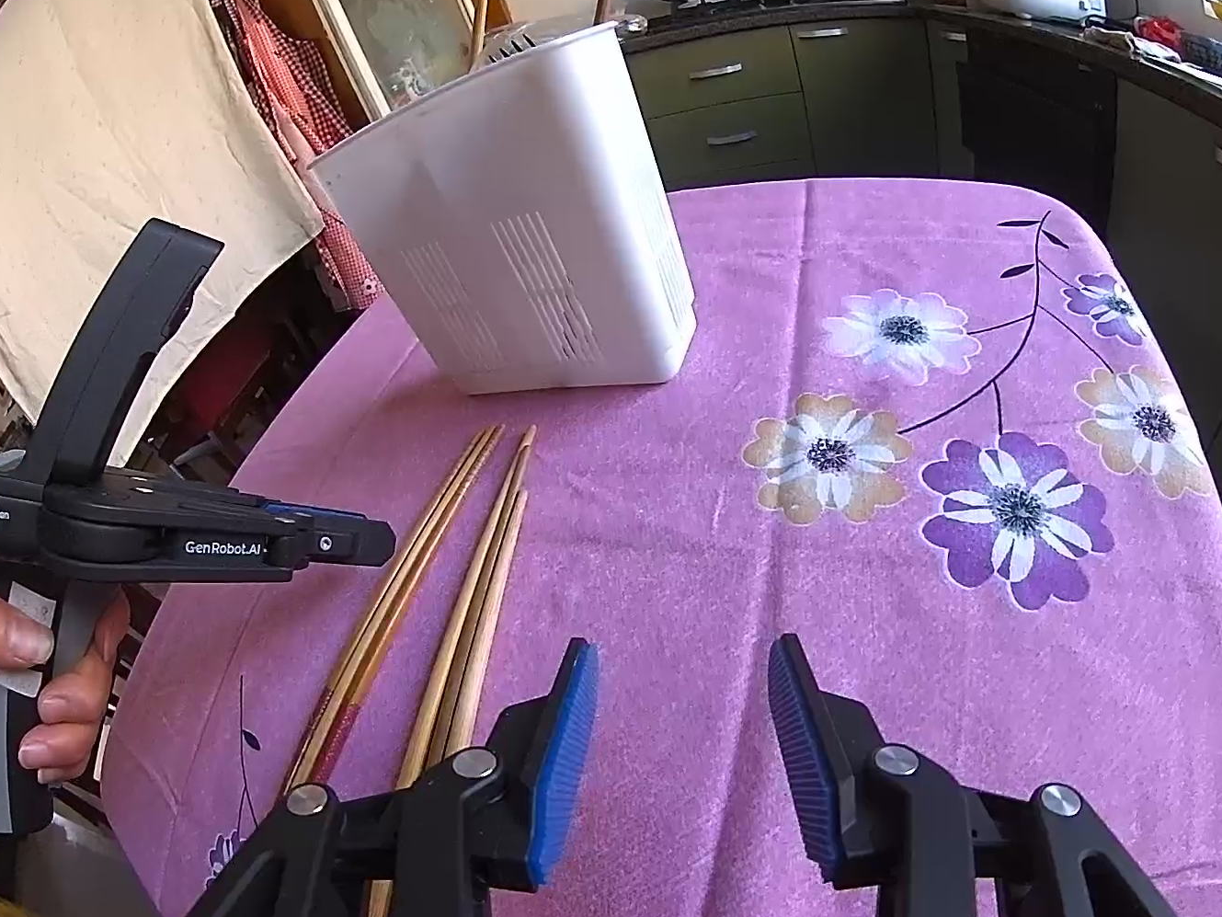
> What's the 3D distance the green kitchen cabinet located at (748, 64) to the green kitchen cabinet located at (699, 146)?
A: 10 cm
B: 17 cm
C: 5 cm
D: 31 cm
D
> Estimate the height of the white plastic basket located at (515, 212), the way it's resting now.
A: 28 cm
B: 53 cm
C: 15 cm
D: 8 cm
C
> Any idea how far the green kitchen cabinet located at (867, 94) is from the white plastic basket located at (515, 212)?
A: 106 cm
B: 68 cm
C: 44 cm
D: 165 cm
D
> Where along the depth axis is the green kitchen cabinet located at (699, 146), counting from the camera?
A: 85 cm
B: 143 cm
B
